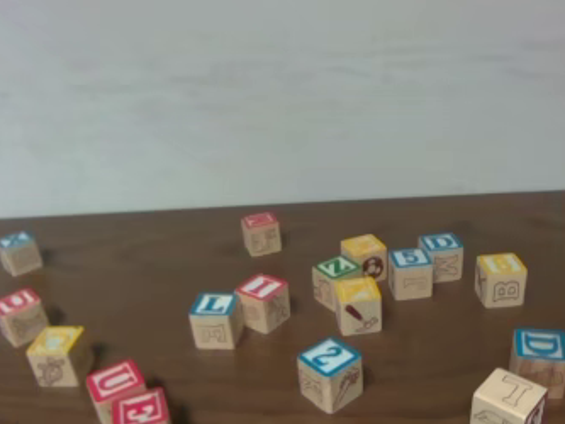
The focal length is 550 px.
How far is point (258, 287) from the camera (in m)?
0.41
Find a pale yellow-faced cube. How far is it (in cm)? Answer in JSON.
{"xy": [499, 267], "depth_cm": 42.2}
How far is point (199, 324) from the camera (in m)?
0.39
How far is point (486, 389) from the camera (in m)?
0.31
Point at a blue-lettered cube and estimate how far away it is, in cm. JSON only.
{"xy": [542, 346], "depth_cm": 33.2}
